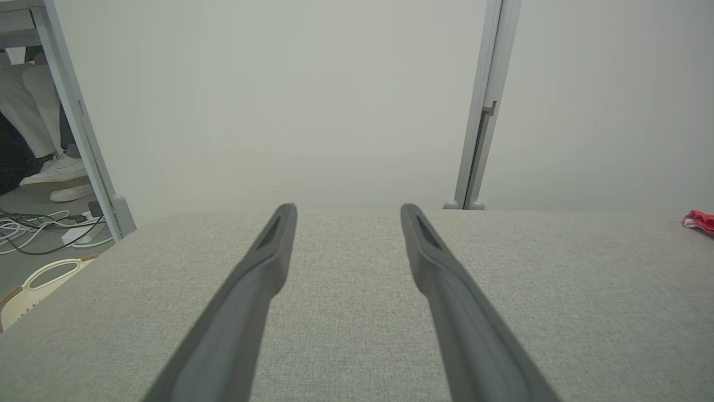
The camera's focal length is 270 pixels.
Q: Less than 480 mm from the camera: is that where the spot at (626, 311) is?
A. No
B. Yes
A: B
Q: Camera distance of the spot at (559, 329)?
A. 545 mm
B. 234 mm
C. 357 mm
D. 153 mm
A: B
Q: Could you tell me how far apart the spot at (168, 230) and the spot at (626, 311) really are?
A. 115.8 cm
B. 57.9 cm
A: B
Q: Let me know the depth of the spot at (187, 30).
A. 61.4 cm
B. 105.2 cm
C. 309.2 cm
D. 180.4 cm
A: A
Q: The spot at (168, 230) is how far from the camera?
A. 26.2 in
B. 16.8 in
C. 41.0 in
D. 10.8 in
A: B
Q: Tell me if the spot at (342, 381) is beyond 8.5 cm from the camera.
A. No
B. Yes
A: B
